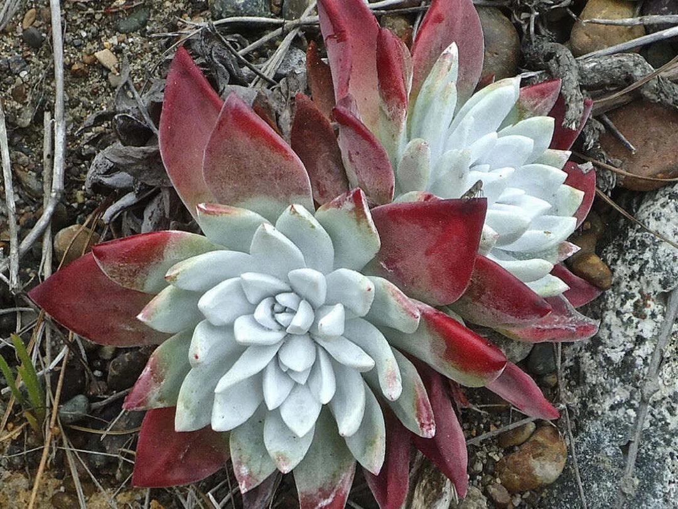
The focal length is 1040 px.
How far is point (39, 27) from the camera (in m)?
0.411
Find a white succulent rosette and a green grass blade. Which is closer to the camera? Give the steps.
White succulent rosette: at (287, 337), depth ≈ 30.0 cm
Green grass blade: at (30, 378), depth ≈ 34.9 cm
Comparison: 30.0 < 34.9
Answer: white succulent rosette
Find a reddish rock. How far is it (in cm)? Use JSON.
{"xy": [534, 461], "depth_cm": 36.8}
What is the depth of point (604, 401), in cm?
36.9
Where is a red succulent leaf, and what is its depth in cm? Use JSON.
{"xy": [188, 127], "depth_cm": 31.6}
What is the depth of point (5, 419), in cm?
37.0
